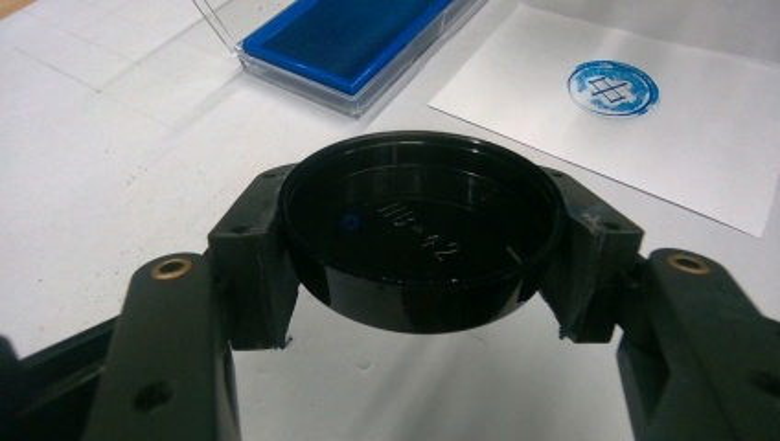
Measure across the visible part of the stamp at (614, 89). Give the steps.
Physical span ≈ 4.2 cm
Edge pixels: (569, 89), (657, 89)
Span in pixels = 657 − 569 = 88 px
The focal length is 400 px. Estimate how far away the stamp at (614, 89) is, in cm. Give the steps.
Distance from the camera = focal length × physical span ÷ span in pixels = 400 × 4.2 ÷ 88 = 19.1 cm
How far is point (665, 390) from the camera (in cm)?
5.7
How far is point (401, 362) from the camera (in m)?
0.137
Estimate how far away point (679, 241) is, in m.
0.152
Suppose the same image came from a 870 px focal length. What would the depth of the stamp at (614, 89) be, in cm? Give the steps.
Distance from the camera = focal length × physical span ÷ span in pixels = 870 × 4.2 ÷ 88 = 41.5 cm
